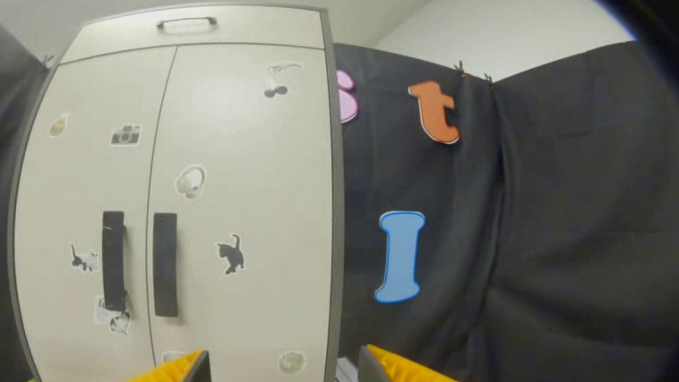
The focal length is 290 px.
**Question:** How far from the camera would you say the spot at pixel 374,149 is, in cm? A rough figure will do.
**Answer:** About 82 centimetres.

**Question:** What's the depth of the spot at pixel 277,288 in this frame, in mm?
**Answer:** Maybe 347 millimetres.

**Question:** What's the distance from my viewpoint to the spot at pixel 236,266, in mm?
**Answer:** It's roughly 336 millimetres from the lens.

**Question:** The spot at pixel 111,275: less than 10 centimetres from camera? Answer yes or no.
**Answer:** no

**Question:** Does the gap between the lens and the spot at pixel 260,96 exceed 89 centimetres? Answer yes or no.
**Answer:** no

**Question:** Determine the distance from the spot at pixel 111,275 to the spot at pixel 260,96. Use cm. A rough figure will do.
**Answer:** My estimate is 35 centimetres.

